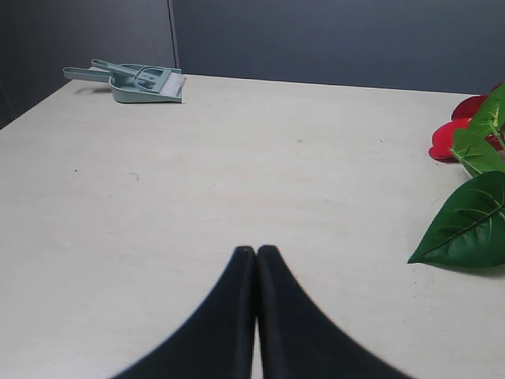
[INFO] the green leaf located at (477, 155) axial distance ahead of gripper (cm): 28.1
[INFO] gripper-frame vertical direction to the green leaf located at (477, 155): down
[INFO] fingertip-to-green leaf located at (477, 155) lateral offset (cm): right 23.0
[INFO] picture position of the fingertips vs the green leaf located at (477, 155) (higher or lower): lower
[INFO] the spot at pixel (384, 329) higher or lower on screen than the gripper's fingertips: lower
